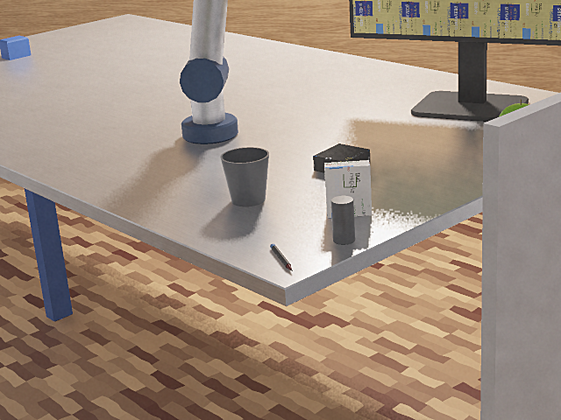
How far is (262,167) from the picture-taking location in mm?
1701

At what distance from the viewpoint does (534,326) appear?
1.19 m

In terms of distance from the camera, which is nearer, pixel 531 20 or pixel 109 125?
pixel 531 20

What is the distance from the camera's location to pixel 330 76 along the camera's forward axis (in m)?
2.48

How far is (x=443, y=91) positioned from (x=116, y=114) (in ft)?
2.40

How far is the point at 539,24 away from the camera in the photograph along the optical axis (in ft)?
6.66

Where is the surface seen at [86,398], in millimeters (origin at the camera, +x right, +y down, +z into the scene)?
(-525, 511, 2760)

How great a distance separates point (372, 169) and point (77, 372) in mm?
1384

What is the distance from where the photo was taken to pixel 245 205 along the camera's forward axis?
1723 millimetres

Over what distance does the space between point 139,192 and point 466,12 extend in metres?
0.78

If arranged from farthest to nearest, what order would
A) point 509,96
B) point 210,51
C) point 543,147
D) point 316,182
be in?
point 509,96, point 210,51, point 316,182, point 543,147

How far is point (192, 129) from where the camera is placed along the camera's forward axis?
2046 mm

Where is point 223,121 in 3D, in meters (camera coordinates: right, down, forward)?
(-0.115, -0.181, 2.072)

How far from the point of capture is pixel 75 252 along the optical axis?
367.4 cm

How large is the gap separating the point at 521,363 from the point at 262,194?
65.2cm

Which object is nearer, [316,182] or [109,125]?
[316,182]

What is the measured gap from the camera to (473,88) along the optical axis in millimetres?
2147
